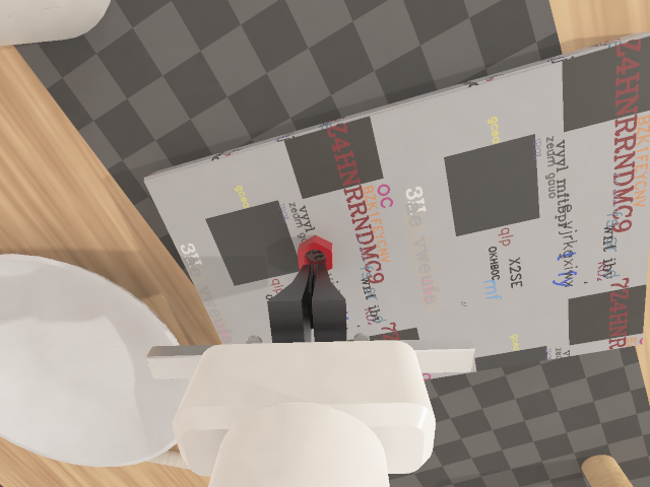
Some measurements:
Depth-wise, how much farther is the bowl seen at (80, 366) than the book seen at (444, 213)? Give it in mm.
68 mm
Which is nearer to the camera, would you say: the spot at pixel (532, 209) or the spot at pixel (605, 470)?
the spot at pixel (532, 209)
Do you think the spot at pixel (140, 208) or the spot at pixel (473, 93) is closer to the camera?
the spot at pixel (473, 93)
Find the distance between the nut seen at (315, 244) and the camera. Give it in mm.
171 mm
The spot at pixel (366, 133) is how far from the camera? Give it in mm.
158 mm
